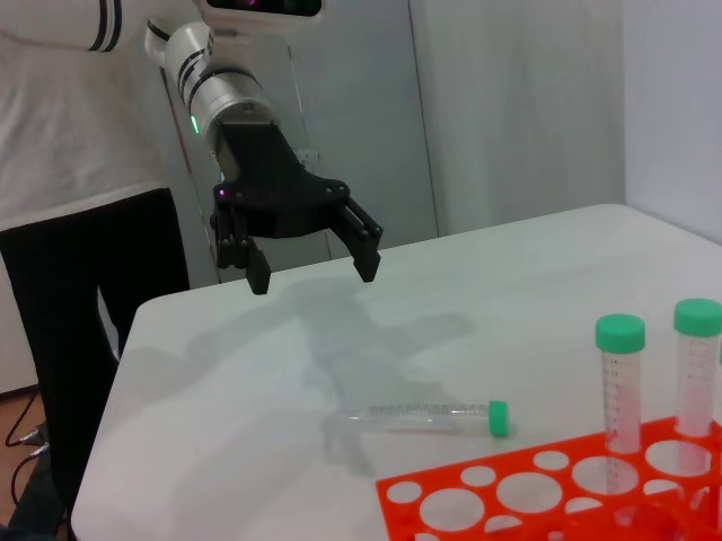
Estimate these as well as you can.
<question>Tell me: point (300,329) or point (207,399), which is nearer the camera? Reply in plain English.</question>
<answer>Point (207,399) is nearer.</answer>
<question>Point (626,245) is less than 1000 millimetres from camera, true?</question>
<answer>yes</answer>
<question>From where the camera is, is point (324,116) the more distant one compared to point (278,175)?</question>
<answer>yes</answer>
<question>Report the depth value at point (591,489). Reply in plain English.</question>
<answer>330 millimetres, roughly.</answer>
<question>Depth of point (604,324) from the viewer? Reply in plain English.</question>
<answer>The camera is 299 millimetres from point (604,324).</answer>
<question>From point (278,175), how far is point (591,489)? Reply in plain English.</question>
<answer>Roughly 250 millimetres in a straight line.</answer>
